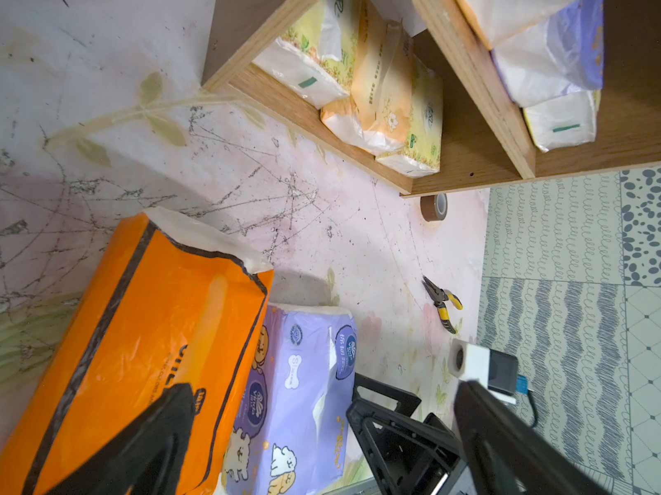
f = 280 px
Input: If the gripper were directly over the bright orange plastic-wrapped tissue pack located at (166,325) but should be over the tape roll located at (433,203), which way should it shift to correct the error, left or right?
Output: Right
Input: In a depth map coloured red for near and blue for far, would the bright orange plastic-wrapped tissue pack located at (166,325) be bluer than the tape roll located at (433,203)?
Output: No
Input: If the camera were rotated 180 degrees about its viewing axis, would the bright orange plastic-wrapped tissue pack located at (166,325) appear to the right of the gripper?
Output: Yes
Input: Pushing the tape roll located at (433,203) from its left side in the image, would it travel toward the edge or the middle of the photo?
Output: The edge
